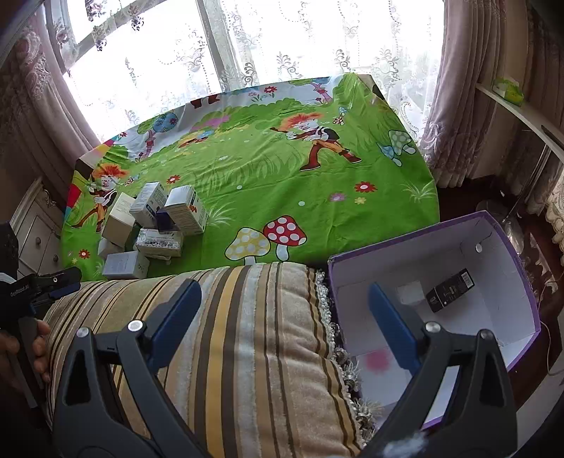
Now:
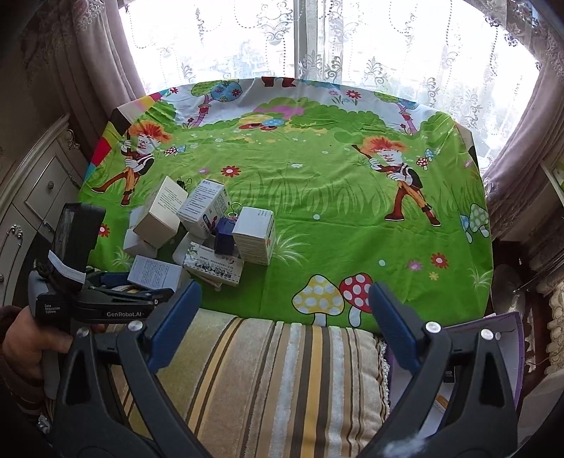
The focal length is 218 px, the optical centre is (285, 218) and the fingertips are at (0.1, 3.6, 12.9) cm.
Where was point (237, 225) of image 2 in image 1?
[167, 202]
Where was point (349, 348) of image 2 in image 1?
[268, 271]
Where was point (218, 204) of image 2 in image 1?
[158, 196]
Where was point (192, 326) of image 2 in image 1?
[127, 287]
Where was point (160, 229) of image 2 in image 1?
[120, 227]
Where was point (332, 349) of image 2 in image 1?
[248, 273]
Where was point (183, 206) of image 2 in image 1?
[133, 205]
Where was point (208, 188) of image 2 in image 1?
[149, 187]
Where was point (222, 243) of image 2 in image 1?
[162, 221]
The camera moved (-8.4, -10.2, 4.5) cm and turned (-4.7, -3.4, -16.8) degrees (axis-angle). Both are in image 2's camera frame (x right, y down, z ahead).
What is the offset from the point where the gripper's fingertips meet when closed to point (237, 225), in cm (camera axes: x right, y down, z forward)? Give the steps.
Same point in image 1: (167, 202)
Lens distortion: too large to triangulate
Depth by eye ≈ 24.4 cm
Right of the camera ≈ -5.6 cm
Down from the camera ≈ 0.8 cm
From the fingertips = (right, down, depth) − fingertips = (-5.6, 0.8, 24.4) − (0.1, 3.6, 12.9) = (-5.7, -2.8, 11.5) cm
Is that point where the fingertips would close? no
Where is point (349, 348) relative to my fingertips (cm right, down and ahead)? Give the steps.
Same point in image 1: (268, 271)
Lens distortion: too large to triangulate
Depth by eye ≈ 18.8 cm
Right of the camera ≈ 6.6 cm
Down from the camera ≈ 13.4 cm
From the fingertips = (right, down, depth) − fingertips = (6.6, 13.4, 18.8) − (0.1, 3.6, 12.9) = (6.5, 9.8, 5.9) cm
Is that point where the fingertips would close? no
